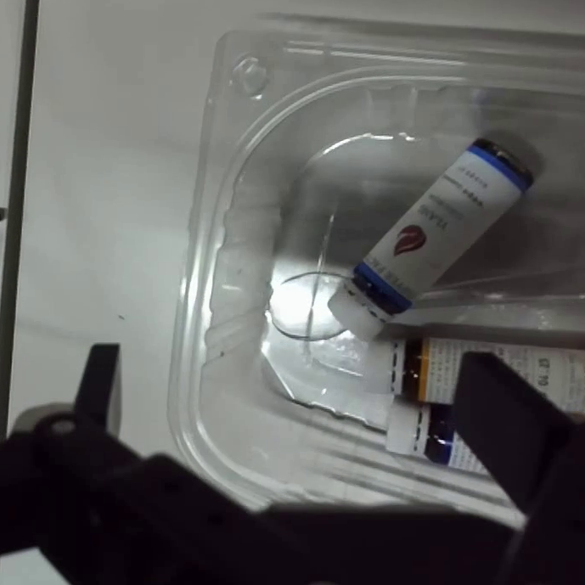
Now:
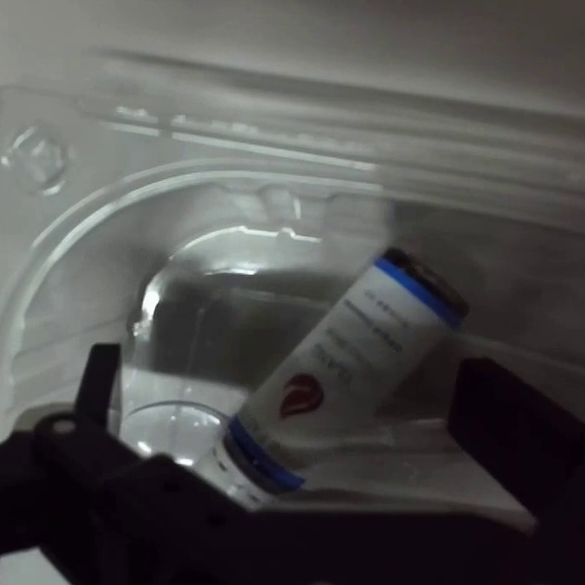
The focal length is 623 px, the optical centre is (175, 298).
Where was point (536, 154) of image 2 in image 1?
[584, 67]
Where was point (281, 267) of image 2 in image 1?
[396, 164]
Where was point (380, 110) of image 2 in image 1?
[469, 44]
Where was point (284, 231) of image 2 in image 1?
[399, 134]
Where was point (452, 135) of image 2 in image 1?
[522, 58]
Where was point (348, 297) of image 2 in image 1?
[446, 173]
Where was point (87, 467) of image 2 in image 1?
on the gripper
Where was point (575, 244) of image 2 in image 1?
out of view
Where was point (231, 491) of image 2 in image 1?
[361, 315]
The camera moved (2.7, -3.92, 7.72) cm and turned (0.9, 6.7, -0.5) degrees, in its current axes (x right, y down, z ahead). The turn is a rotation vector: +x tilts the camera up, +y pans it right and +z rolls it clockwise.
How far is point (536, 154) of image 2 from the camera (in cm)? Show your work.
Match in image 1: (584, 67)
Lens distortion: small
Without the rotation = (584, 67) rotated by (-0.9, -6.7, 0.5) degrees = (487, 96)
Disparity in y = 96 - 154 = -58 px
Pixels from centre = 96 - 298 = -202 px
Depth = (focal length * move down - pixels from centre * move ahead) / disparity = (623 * (-3.92) - (-202) * 7.72) / (-58) = (-2442.16 - (-1559.44)) / (-58) = -882.72 / (-58) = 15.2 cm
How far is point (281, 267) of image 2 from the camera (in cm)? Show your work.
Match in image 1: (396, 164)
Lens distortion: small
Without the rotation = (396, 164) rotated by (-0.9, -6.7, 0.5) degrees = (317, 180)
Disparity in y = 180 - 267 = -87 px
Pixels from centre = 180 - 298 = -118 px
Depth = (focal length * move down - pixels from centre * move ahead) / disparity = (623 * (-3.92) - (-118) * 7.72) / (-87) = (-2442.16 - (-910.96)) / (-87) = -1531.2 / (-87) = 17.6 cm
